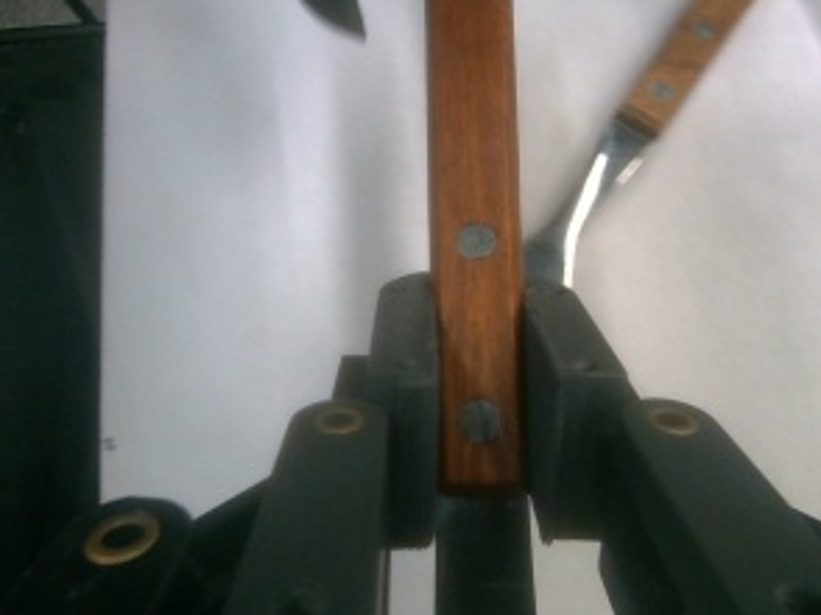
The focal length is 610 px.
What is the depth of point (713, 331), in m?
0.153
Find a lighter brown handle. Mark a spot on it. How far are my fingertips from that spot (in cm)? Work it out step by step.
Where the fingertips would meet: pixel (466, 317), depth ~ 11.2 cm
Lighter brown handle: pixel (663, 88), depth ~ 16.1 cm
Ahead = object depth - fingertip depth = 16.1 - 11.2 = 4.9 cm
Right of the fingertips ~ 5.6 cm
Down from the fingertips ~ -5.8 cm
Straight-line distance = sqrt(ahead**2 + right**2 + down**2) = sqrt(4.9**2 + 5.6**2 + (-5.8)**2) = 9.4 cm
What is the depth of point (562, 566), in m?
0.132
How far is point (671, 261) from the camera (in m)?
0.159
